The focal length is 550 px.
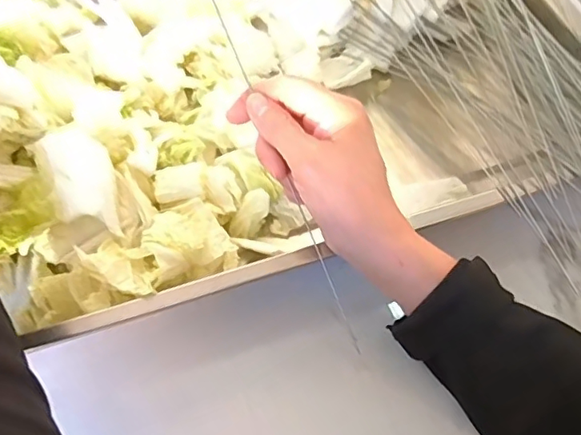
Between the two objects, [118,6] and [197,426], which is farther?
[118,6]

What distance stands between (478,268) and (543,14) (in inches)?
10.36

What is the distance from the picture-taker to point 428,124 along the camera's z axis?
0.515 m

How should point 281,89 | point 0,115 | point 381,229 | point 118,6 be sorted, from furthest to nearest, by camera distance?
point 118,6 → point 0,115 → point 281,89 → point 381,229

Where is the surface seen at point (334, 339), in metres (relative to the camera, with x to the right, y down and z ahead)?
(0.031, 0.083, 0.359)

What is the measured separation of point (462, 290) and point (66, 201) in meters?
0.259

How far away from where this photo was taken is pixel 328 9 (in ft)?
1.713

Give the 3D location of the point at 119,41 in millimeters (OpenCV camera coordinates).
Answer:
(-136, -138, 498)

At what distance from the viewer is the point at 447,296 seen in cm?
33.8

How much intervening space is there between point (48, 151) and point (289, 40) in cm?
24.9

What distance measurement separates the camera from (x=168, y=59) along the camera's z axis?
1.608 feet

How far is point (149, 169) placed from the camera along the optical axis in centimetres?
40.7

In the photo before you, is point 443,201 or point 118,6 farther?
point 118,6

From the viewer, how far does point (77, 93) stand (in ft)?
1.438

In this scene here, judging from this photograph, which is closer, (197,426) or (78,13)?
(197,426)

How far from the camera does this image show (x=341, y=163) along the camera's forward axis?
0.999 feet

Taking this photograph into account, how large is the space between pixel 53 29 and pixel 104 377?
0.974 ft

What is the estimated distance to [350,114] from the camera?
0.317m

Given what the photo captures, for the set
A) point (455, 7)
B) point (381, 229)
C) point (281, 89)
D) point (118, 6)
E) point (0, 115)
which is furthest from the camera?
point (118, 6)

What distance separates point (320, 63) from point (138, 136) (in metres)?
0.180

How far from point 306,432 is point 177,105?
285mm

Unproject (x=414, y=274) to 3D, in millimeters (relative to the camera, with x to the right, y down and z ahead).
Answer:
(72, 33, 304)

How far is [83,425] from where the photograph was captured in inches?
13.00
